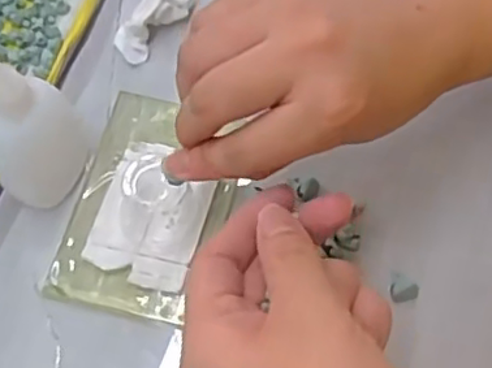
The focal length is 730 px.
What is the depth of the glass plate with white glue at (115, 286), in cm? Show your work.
Opposite edges: (174, 102), (95, 306)
Physical span: about 10.2 cm
Span in the image = sqrt((174 - 95)^2 + (306 - 102)^2) = 219 px
Depth = focal length * physical span / span in the image = 730 * 10.2 / 219 = 34.0 cm
